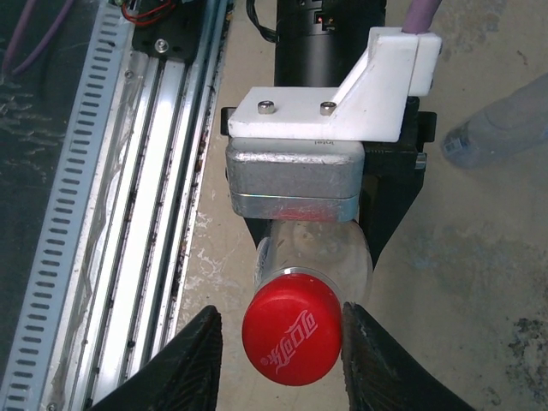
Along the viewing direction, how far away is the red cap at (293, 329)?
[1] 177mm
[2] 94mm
2
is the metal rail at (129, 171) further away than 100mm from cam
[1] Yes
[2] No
1
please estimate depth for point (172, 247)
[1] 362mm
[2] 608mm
1
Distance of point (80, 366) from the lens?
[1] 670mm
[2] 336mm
2
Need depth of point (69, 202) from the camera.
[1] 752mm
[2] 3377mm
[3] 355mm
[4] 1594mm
3
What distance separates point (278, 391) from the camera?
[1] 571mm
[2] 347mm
2
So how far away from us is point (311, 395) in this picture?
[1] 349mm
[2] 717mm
1
